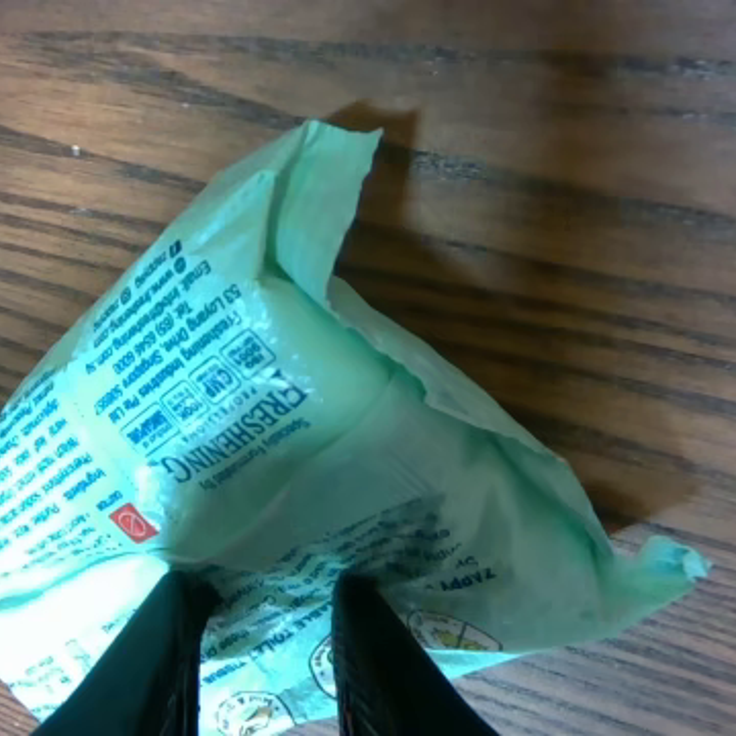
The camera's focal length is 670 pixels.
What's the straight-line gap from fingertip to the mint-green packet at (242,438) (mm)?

It measures 35 millimeters.

